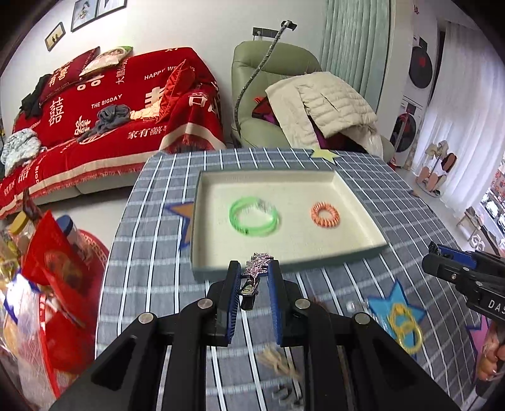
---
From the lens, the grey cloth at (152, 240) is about 26.8 cm away.
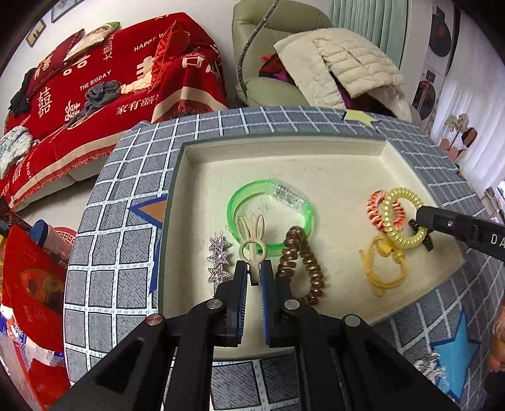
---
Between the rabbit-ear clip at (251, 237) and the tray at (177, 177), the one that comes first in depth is the rabbit-ear clip.
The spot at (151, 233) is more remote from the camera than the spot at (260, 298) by 3.4 cm.
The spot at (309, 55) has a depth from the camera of 49.4 cm.
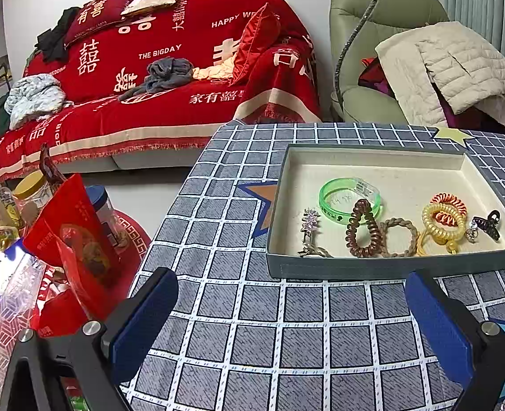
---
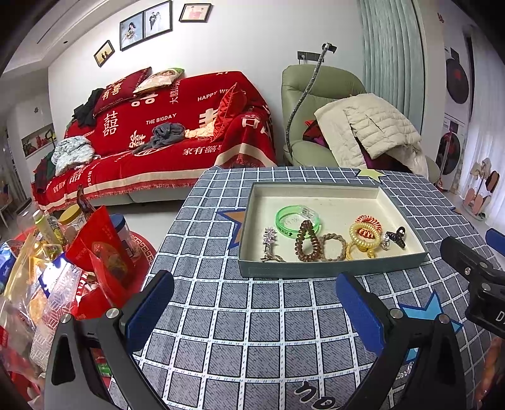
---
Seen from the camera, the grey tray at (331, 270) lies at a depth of 23.1 cm.
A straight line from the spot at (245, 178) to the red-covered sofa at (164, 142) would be 100.8 cm long.
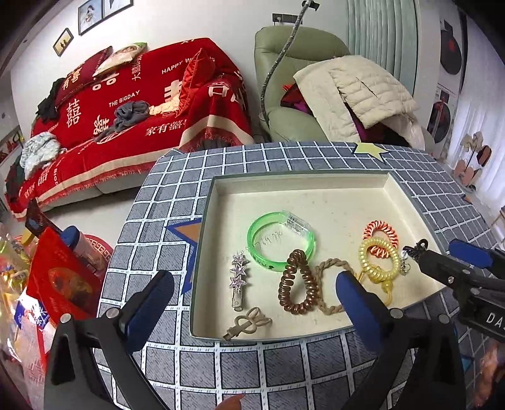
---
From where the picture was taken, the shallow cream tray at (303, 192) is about 28.4 cm away.
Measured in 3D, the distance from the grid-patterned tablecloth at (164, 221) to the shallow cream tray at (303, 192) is 20.8 cm.
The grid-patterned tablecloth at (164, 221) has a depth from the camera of 26.0 cm.
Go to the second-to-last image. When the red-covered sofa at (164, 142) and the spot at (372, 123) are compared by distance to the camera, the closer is the spot at (372, 123).
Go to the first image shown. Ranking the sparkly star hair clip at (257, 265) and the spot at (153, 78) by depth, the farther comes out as the spot at (153, 78).
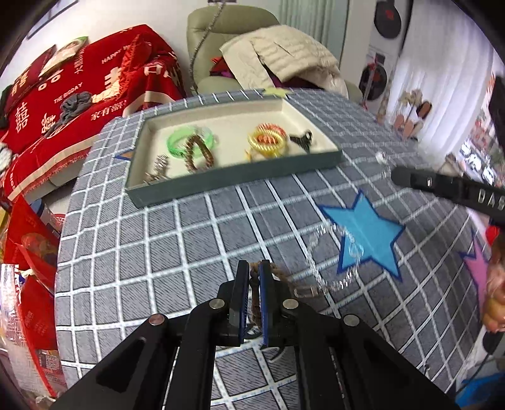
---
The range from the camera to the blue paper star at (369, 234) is 20.6 cm.
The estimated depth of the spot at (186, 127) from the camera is 33.2 cm.
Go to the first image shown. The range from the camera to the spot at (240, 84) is 103.2 cm.
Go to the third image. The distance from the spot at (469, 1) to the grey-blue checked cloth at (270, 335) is 189.6 cm.
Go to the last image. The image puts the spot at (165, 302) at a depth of 15.3 cm.
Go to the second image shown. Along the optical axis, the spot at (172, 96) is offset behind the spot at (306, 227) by 46.4 cm.
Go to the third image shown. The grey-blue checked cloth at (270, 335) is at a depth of 21.2 cm.
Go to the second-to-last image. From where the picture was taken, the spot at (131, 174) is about 91.4 cm away.
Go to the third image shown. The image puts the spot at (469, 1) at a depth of 86.5 cm.
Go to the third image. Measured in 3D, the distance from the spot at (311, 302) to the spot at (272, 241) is 6.9 cm.
